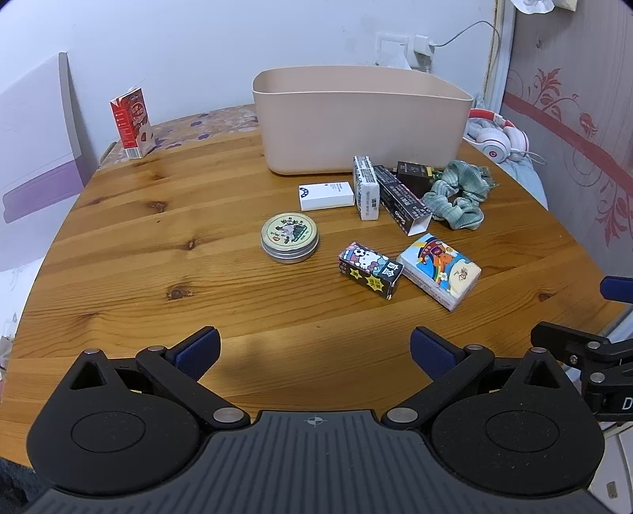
Q: distance between the round tin located at 289,236 and the red milk carton located at 135,131 (inches)?
16.0
How far is the round tin from me, looking through this camera (inches)?
10.6
the round tin broader than 3 inches
Nope
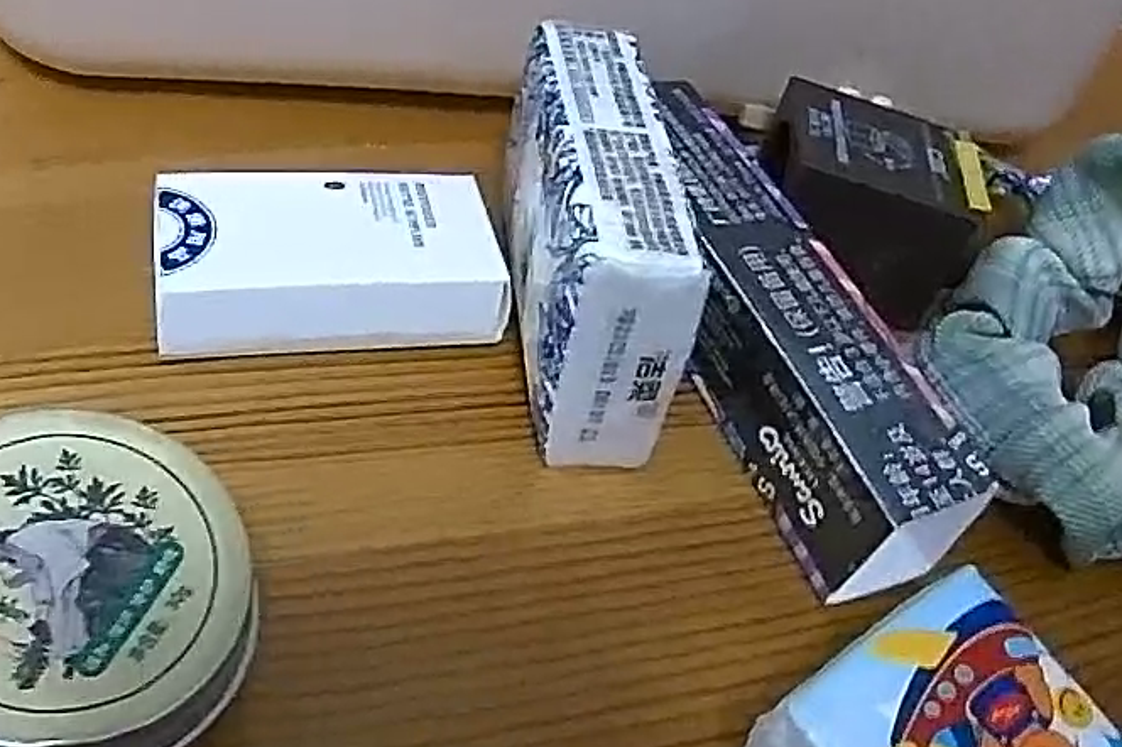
Q: distance between the round tin located at 58,582 and the small white box located at 264,262 (inches)?
2.9
How far is the small white box located at 264,262 from me, looking through this camera (inches)?
8.1
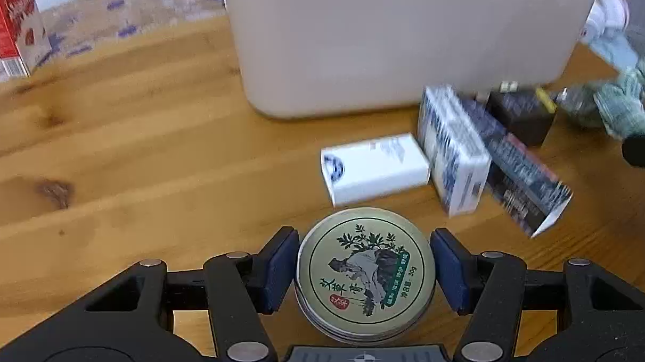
Q: distance between the round tin located at 365,272 and the small white box located at 359,171 (inches)?
4.1
How far is the small white box located at 359,171 from me, looking through this camera (inches)?
9.0
